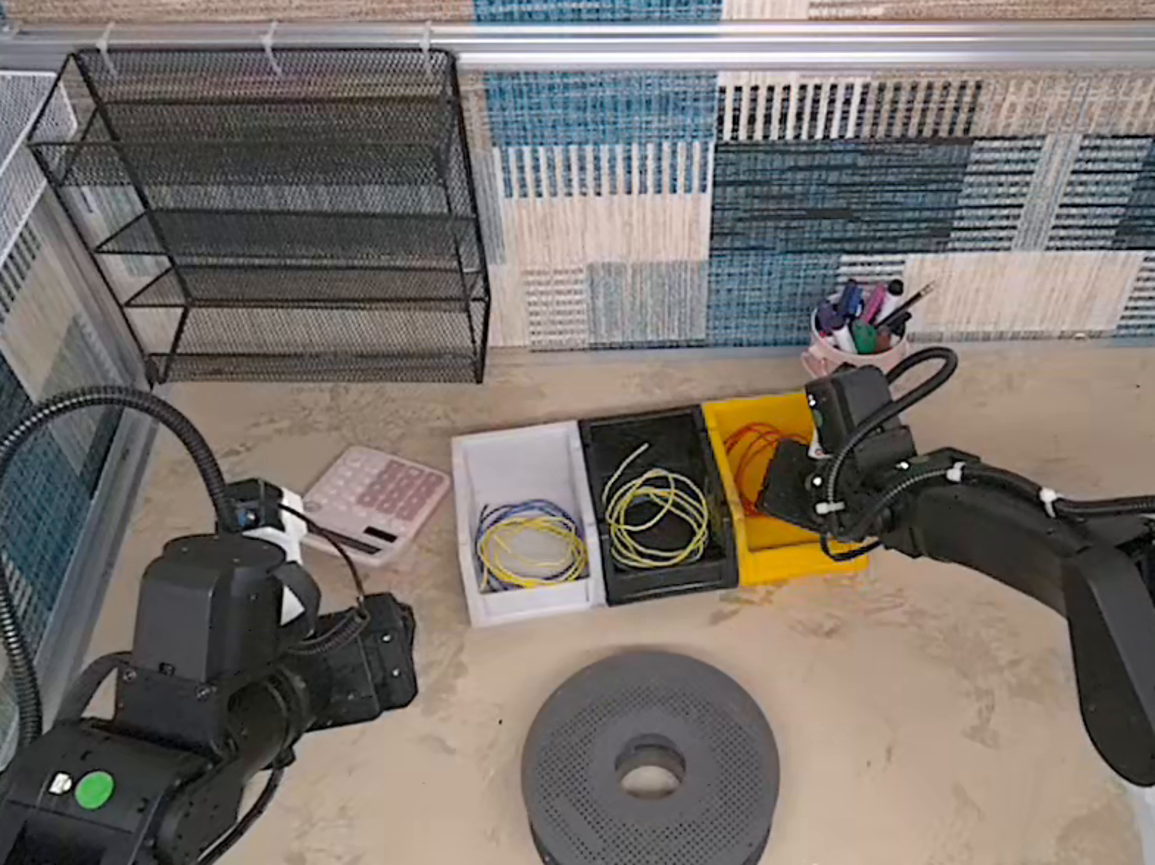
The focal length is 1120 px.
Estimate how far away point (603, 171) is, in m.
1.108
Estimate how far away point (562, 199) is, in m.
1.129
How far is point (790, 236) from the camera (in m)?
1.175
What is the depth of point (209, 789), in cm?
48.3
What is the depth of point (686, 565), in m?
1.027
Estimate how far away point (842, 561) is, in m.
0.940
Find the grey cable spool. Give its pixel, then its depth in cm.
(637, 861), 80.9 cm
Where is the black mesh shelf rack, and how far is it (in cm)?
(299, 215), 112.5 cm
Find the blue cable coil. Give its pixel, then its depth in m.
(543, 545), 1.016 m
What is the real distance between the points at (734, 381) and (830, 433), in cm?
34.4
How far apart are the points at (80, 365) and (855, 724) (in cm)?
85.4
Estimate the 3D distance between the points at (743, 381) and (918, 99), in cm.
33.1
